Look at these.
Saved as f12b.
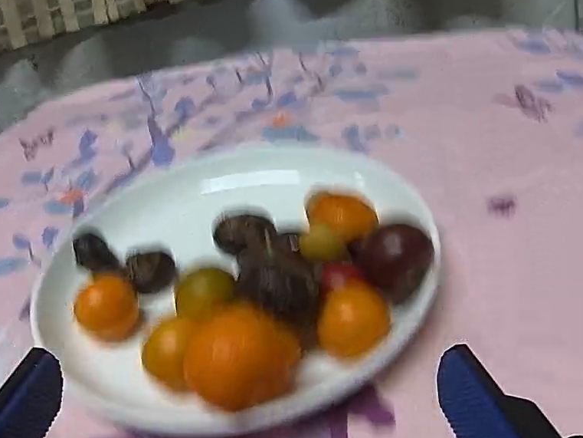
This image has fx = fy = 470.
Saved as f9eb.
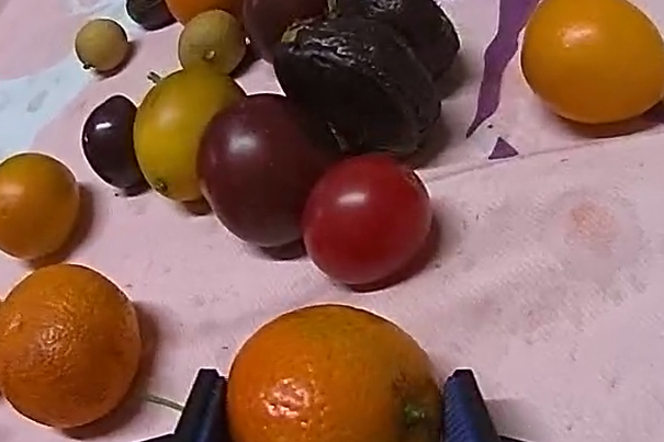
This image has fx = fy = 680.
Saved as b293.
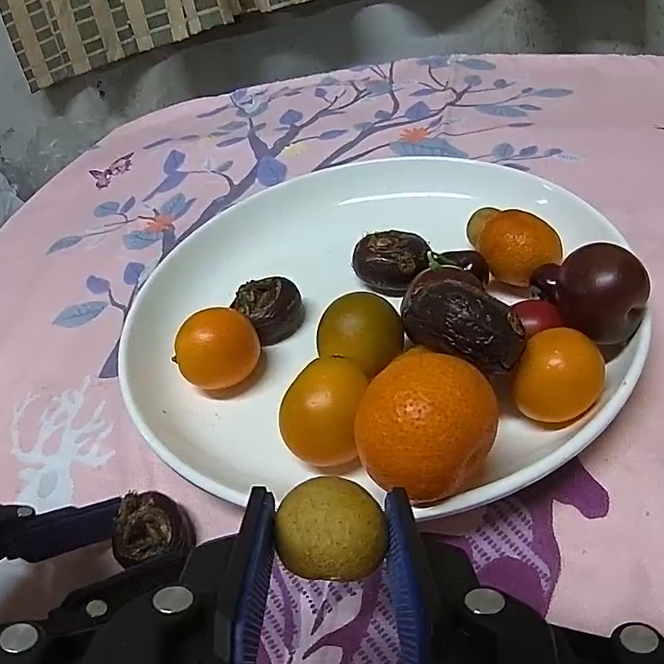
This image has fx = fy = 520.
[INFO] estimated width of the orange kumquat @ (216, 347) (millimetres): 41
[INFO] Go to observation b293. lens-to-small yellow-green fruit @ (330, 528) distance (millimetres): 108
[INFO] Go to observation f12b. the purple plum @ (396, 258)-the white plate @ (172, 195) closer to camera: purple plum
